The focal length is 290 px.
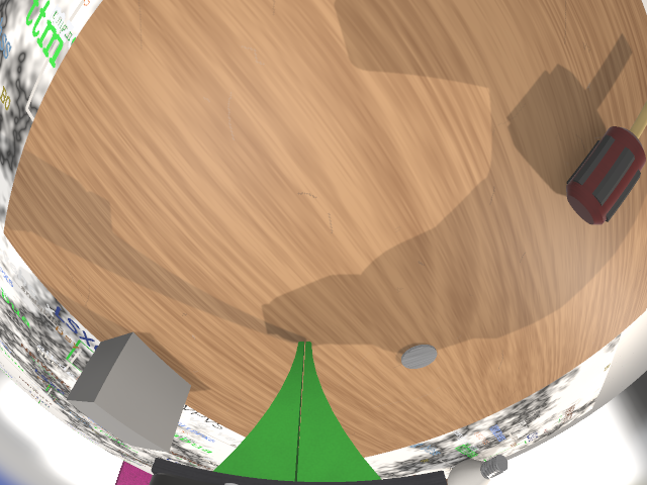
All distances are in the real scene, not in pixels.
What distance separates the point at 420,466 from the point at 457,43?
0.399 m

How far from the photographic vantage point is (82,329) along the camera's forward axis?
14.2cm

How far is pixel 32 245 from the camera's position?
4.21 inches

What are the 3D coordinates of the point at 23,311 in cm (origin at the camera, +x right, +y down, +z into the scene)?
(-25.9, 6.0, 14.3)

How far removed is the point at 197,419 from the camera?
0.193 m

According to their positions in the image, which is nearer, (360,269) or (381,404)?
(360,269)

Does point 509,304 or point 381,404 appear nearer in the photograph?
point 509,304

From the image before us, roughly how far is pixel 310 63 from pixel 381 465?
1.176ft

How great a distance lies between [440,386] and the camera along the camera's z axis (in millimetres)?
155

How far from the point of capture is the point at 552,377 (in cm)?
16.5

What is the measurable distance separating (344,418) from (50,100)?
250 mm

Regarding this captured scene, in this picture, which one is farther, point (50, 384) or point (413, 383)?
point (50, 384)

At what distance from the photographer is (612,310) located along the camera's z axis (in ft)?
0.421

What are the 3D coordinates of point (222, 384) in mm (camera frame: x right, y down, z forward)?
(-63, 89, 156)

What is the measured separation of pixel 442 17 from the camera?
62 millimetres

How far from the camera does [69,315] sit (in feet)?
0.445

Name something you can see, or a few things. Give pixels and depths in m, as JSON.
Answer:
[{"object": "block", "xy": [131, 393], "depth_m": 0.115}, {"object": "screwdriver", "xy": [608, 173], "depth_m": 0.065}, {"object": "coin", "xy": [419, 357], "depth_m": 0.134}, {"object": "bulb", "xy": [477, 471], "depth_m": 0.231}]

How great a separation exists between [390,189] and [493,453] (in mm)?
418
